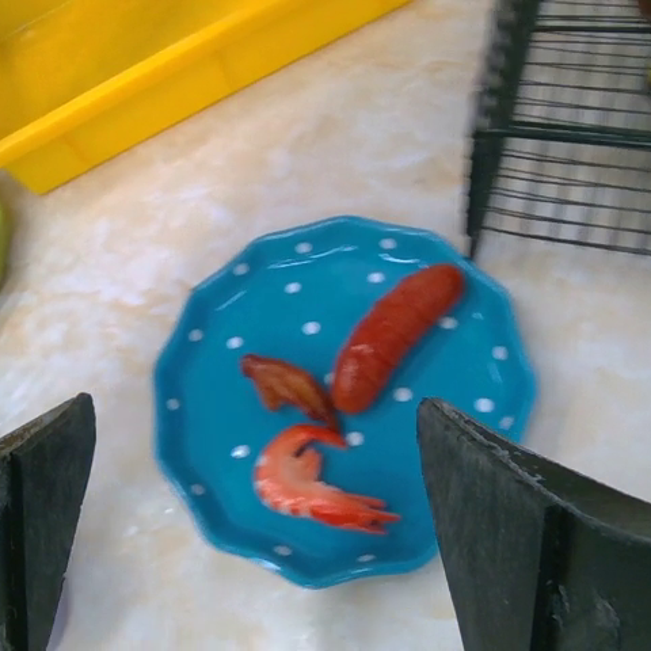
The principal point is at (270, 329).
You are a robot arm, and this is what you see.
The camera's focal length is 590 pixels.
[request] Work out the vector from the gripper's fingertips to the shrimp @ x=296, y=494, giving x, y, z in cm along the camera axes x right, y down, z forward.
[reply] (1.7, 6.0, 13.7)
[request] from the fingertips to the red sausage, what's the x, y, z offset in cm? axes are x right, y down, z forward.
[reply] (7.3, -3.0, 14.7)
